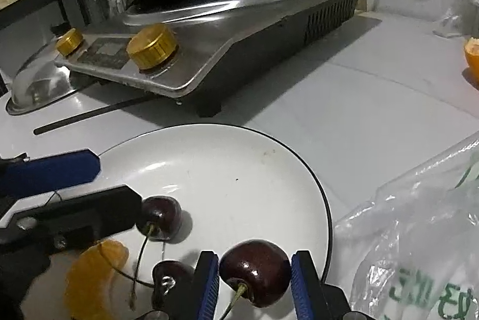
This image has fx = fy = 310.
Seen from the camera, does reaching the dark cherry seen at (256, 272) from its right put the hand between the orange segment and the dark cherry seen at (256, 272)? no
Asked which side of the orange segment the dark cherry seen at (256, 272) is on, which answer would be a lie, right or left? left
